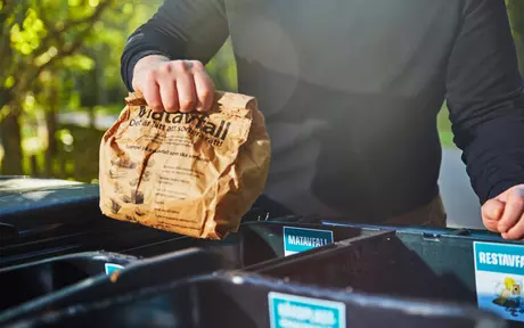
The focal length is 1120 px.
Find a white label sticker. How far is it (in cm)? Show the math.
Position in the image: (304, 239)
Edge pixels: (284, 242), (332, 236)
Size in the image = √((332 - 284)² + (242 - 236)²) = 48 px
Real size ≈ 6.3 cm
Depth = focal length × real size / size in the image = 1120 × 6.3 / 48 = 147.0 cm
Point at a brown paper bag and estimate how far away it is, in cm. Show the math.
Position in the image: (186, 165)
Edge pixels: (99, 179), (268, 152)
Size in the image = √((268 - 99)² + (179 - 152)²) = 171 px
Real size ≈ 20.3 cm
Depth = focal length × real size / size in the image = 1120 × 20.3 / 171 = 133.0 cm
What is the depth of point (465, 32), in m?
1.721
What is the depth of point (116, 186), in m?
1.359
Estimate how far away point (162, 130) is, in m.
1.359
